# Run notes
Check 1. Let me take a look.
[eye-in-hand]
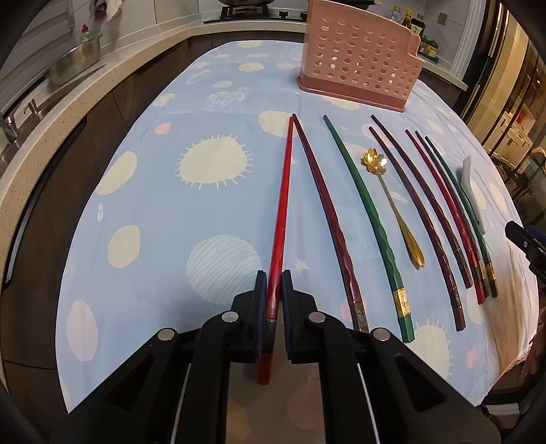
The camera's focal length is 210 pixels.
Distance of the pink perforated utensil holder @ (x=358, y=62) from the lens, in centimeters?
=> about 20.9 centimetres
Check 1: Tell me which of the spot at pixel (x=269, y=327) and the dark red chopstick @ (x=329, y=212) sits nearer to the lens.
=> the spot at pixel (x=269, y=327)
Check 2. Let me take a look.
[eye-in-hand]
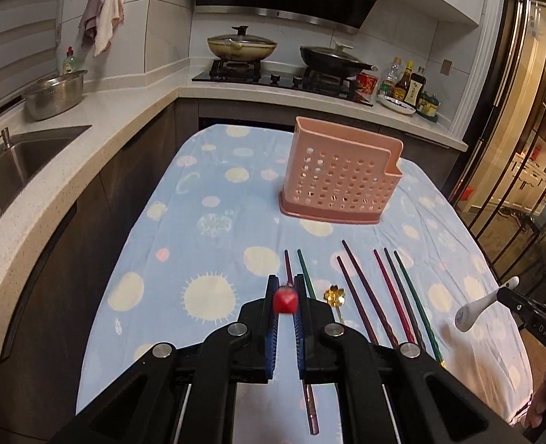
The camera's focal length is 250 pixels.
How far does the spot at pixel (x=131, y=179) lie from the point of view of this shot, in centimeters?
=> about 56.2 centimetres
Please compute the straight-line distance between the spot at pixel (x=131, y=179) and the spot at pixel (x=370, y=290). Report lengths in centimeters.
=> about 59.9 centimetres
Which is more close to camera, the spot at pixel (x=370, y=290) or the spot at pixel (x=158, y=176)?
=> the spot at pixel (x=370, y=290)
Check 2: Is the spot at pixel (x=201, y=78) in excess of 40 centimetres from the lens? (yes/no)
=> yes
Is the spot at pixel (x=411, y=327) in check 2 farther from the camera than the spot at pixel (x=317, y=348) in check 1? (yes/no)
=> yes
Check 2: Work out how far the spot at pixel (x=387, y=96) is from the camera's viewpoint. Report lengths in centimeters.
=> about 114.5 centimetres
